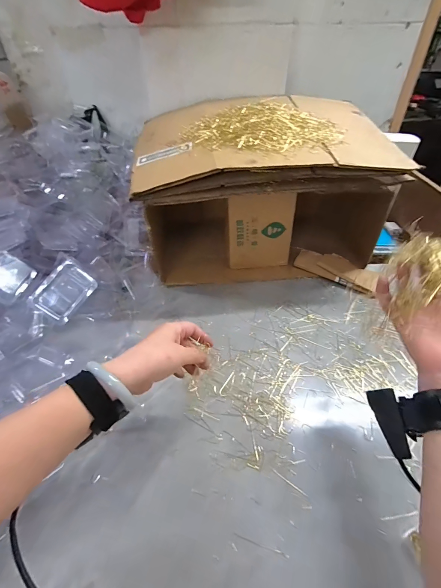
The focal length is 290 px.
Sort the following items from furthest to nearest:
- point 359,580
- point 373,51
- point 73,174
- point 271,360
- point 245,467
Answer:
point 373,51 > point 73,174 > point 271,360 > point 245,467 > point 359,580

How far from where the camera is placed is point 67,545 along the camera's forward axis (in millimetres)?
344

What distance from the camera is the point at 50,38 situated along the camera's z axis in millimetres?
752

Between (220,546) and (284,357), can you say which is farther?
(284,357)

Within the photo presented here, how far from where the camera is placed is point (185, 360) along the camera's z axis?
35.2cm

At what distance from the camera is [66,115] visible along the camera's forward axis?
851 millimetres

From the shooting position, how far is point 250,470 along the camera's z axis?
402 mm

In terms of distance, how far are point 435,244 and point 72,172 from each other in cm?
71.7

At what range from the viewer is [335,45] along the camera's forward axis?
78.2 cm

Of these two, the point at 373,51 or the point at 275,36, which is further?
the point at 373,51

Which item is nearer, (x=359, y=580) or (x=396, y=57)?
(x=359, y=580)

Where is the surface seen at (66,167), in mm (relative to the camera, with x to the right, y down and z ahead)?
(-355, -290, 668)

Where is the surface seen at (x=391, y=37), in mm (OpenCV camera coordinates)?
(467, -700, 793)

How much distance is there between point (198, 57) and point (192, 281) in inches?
20.46

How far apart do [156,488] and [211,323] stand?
0.300m

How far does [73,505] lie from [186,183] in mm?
511

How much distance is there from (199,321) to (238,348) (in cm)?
10.6

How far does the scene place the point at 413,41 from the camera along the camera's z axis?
79.9cm

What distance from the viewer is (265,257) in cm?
71.5

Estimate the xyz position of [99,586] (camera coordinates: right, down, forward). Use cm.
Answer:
(-13.4, 32.4, 32.3)

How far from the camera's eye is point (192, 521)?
0.369m

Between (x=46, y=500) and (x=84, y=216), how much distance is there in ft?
1.800

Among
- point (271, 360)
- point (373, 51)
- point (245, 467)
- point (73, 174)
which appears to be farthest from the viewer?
point (373, 51)
